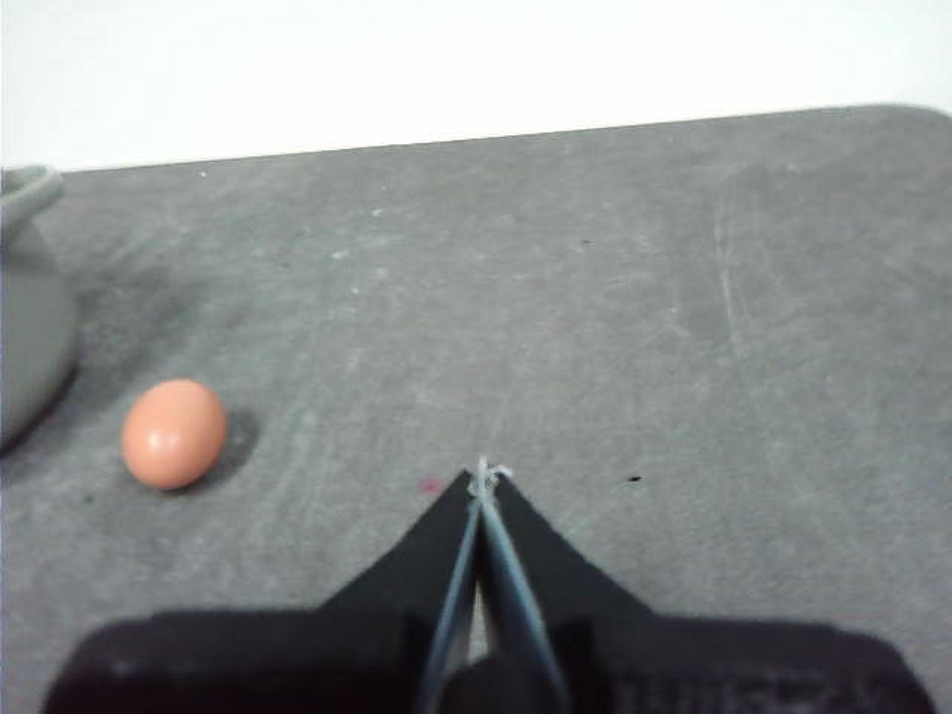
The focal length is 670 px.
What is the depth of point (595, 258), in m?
0.46
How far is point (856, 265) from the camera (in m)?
0.42
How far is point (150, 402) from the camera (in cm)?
30.2
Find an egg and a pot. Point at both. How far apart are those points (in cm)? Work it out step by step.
Egg: at (173, 432), depth ~ 29.0 cm
Pot: at (27, 313), depth ~ 32.6 cm
Gap in the image plane ~ 10.2 cm
Depth gap = 32.6 - 29.0 = 3.6 cm
Straight-line distance = sqrt(gap in the image plane**2 + depth gap**2) = sqrt(10.2**2 + 3.6**2) = 10.8 cm
